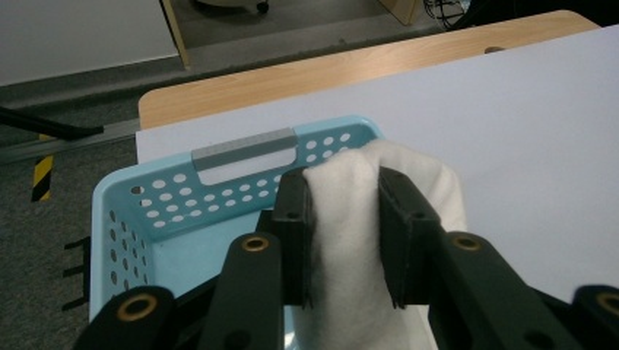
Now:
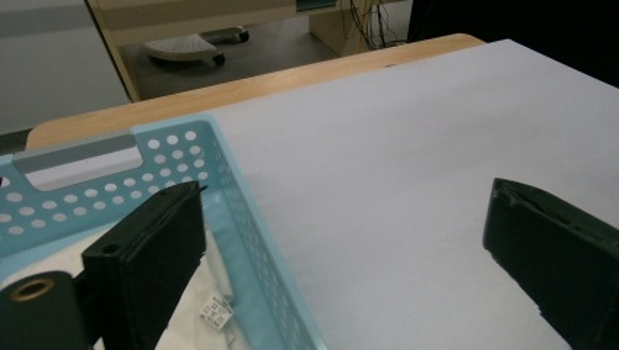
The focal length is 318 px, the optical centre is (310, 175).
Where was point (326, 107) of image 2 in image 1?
[438, 96]
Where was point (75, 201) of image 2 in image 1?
[229, 195]
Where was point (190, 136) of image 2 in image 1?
[344, 137]
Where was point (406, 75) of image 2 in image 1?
[516, 63]
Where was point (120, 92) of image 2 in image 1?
[167, 39]
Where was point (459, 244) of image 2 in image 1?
[595, 265]
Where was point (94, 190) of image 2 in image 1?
[247, 185]
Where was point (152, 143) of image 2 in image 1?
[310, 144]
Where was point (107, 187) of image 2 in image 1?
[259, 182]
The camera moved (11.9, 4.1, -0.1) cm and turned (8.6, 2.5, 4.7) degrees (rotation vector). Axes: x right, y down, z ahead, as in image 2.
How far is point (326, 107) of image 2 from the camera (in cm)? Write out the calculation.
Same point in image 1: (438, 96)
Lens distortion: small
Without the rotation = (438, 96) rotated by (-8.6, -2.5, -4.7) degrees = (414, 137)
Shift in x = 414 − 326 = 88 px
Pixels from centre = 414 − 310 = 104 px
Depth = (focal length × move right − pixels from centre × move ahead) ÷ shift = (318 × 11.9 − 104 × (-0.1)) ÷ 88 = (3784.2 − (-10.4)) ÷ 88 = 3794.6 ÷ 88 = 43.1 cm
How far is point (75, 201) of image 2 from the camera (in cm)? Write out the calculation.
Same point in image 1: (229, 195)
Lens distortion: small
Without the rotation = (229, 195) rotated by (-8.6, -2.5, -4.7) degrees = (216, 252)
Shift in x = 216 − 75 = 141 px
Pixels from centre = 216 − 310 = -94 px
Depth = (focal length × move right − pixels from centre × move ahead) ÷ shift = (318 × 11.9 − (-94) × (-0.1)) ÷ 141 = (3784.2 − 9.4) ÷ 141 = 3774.8 ÷ 141 = 26.8 cm
